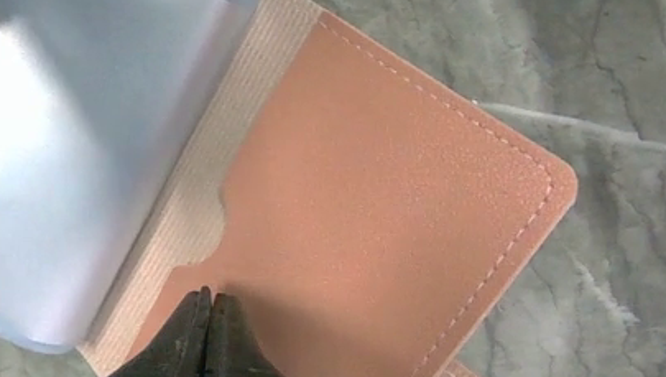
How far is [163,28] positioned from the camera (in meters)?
0.14

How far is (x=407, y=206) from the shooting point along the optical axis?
5.11 inches

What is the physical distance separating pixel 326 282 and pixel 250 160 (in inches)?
1.17

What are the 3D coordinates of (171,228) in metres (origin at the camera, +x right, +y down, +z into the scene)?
(-0.036, 0.009, 0.157)

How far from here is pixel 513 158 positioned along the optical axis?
121 mm

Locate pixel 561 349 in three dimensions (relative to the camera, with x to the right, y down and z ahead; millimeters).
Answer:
(52, 37, 170)

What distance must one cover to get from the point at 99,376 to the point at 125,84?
77 mm

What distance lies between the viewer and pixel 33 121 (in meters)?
0.14

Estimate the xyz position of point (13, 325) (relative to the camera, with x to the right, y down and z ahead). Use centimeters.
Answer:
(-7.4, 3.1, 15.6)

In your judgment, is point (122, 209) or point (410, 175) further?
point (122, 209)

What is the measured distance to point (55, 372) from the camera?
18.4 cm

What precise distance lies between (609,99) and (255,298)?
8.4cm

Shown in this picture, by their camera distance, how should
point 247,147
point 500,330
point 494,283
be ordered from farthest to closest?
point 500,330
point 247,147
point 494,283

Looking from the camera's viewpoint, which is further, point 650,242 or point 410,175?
point 650,242

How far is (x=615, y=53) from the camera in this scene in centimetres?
15.6

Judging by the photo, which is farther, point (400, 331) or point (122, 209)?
point (122, 209)

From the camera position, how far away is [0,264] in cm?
15.1

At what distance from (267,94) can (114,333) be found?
0.232ft

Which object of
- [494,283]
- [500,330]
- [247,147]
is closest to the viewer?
[494,283]

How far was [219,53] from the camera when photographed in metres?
0.15

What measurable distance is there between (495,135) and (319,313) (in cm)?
4.6

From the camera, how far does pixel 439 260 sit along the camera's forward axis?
12.7 centimetres
